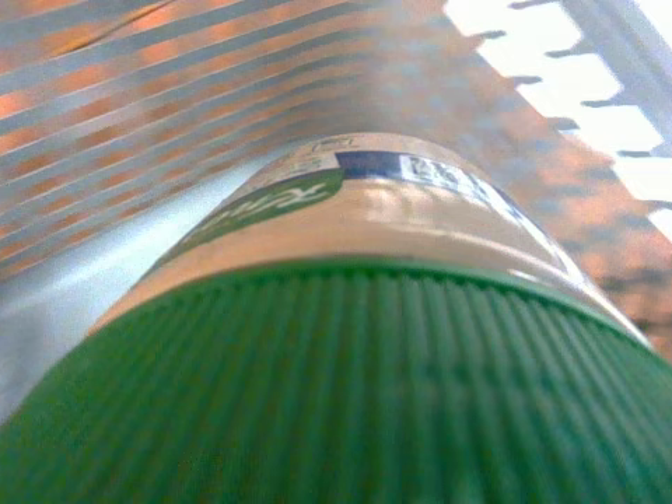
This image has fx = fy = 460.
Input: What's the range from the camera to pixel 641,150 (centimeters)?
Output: 23.6 centimeters
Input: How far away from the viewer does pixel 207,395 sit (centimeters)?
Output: 6.3 centimeters
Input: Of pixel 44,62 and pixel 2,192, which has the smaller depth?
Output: pixel 44,62
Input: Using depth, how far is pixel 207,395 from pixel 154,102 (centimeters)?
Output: 23.4 centimeters
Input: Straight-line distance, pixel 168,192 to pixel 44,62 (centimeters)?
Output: 15.6 centimeters
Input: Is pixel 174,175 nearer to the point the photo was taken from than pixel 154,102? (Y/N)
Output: N
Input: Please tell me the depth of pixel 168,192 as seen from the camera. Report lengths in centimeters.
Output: 34.7 centimeters
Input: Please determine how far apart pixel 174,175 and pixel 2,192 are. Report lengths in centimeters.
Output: 10.7 centimeters
